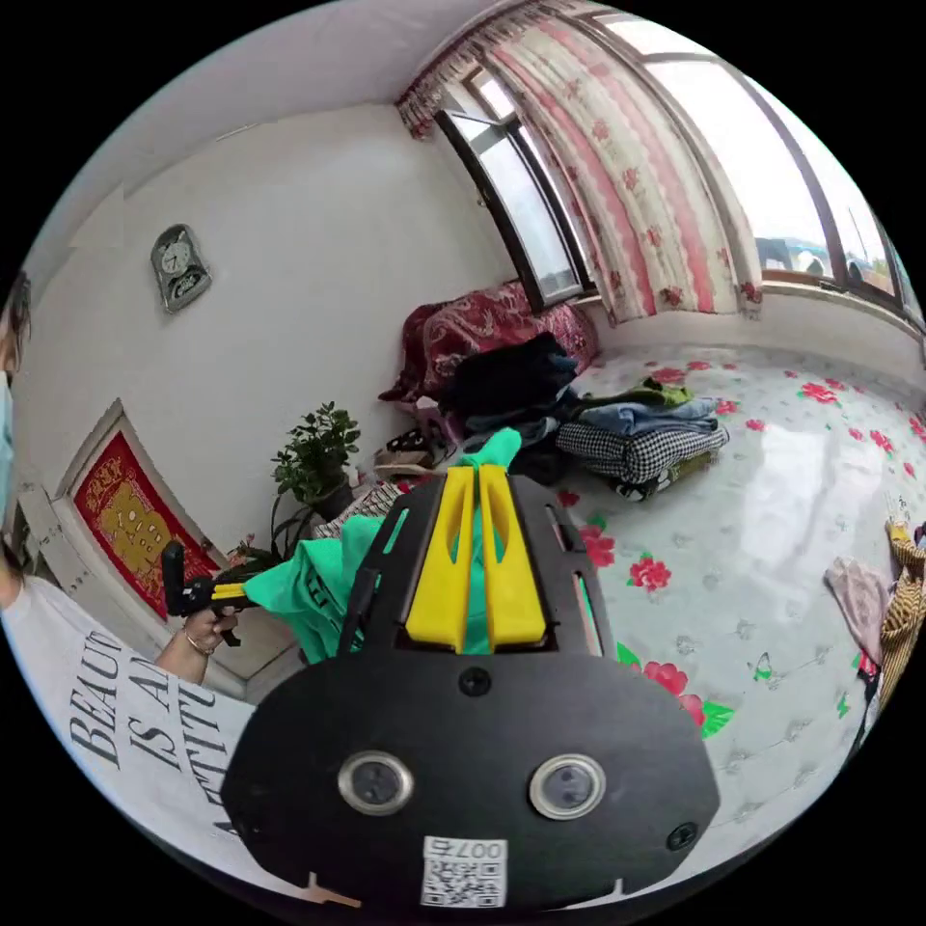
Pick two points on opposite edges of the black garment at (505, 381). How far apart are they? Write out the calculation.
Physical size ≈ 18.1 cm
Edges: (495, 350), (515, 410)
Size in the image = √((515 − 495)² + (410 − 350)²) = 63 px
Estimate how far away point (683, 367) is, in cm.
100.3
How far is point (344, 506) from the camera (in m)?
1.004
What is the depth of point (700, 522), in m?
0.452
